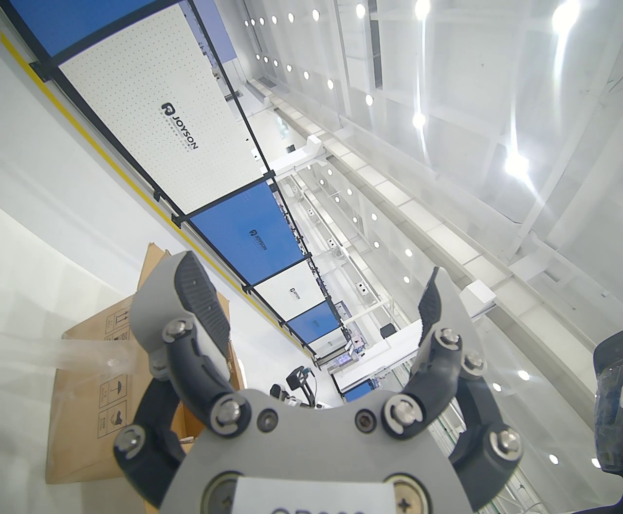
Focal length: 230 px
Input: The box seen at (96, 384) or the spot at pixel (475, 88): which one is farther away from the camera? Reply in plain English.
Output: In terms of distance to the camera, between the box seen at (96, 384) and the spot at pixel (475, 88) the larger belongs to the spot at pixel (475, 88).
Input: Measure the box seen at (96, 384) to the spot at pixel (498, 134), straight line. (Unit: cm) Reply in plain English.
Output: Between the box seen at (96, 384) and the spot at pixel (498, 134), the distance is 535.2 centimetres.
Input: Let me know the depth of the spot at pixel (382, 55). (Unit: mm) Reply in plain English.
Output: The spot at pixel (382, 55) has a depth from the camera of 4611 millimetres.
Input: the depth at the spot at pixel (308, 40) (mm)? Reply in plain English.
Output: The spot at pixel (308, 40) appears at a camera distance of 5933 millimetres.
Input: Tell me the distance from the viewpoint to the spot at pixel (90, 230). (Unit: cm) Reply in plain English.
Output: The estimated depth of the spot at pixel (90, 230) from the camera is 131.1 centimetres.
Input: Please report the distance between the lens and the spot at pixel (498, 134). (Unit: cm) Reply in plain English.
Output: The camera is separated from the spot at pixel (498, 134) by 375.5 centimetres.
